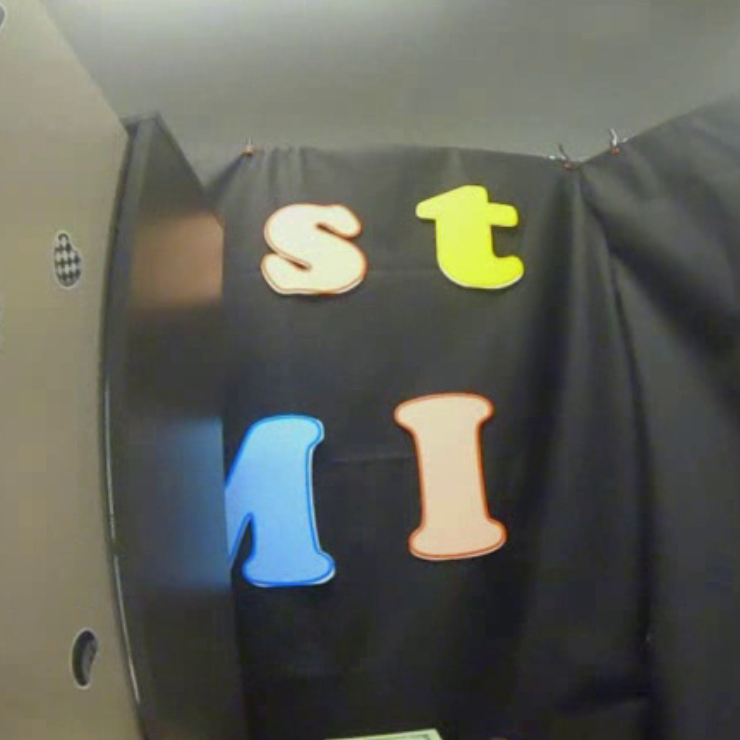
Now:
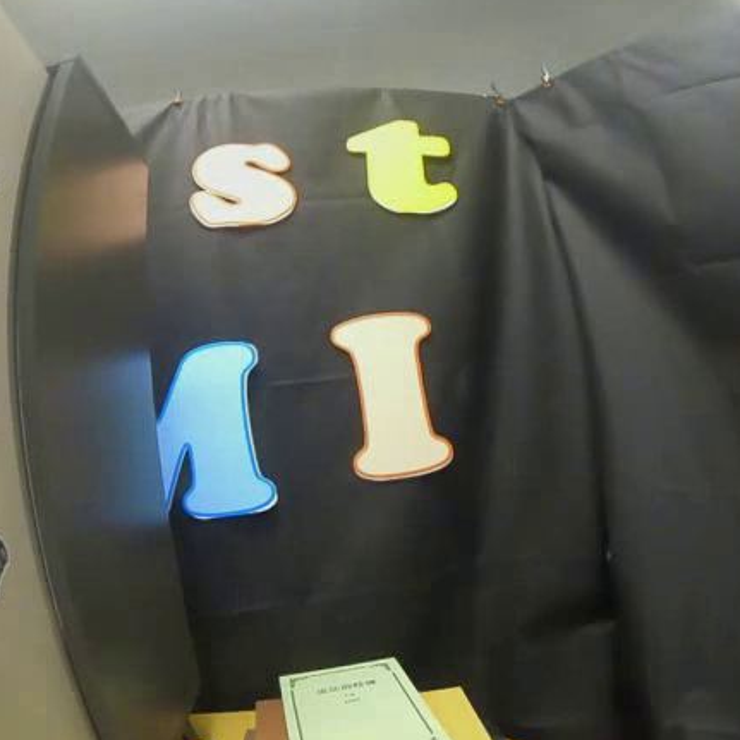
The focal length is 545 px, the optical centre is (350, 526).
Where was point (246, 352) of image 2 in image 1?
[312, 427]
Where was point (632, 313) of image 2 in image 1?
[688, 401]
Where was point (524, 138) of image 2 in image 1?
[591, 207]
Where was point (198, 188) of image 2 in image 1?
[270, 250]
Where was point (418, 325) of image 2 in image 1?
[479, 407]
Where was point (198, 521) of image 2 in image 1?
[257, 588]
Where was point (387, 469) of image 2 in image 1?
[441, 549]
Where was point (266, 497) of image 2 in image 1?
[324, 570]
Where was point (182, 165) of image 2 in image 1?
[255, 224]
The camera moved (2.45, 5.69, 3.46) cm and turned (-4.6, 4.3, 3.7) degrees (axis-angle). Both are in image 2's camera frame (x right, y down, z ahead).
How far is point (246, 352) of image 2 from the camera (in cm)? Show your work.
In image 1: (312, 427)
Lens distortion: too large to triangulate
Depth by eye ≈ 80.1 cm
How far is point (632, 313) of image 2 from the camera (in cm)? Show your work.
In image 1: (688, 401)
Lens distortion: too large to triangulate
Depth by eye ≈ 68.1 cm
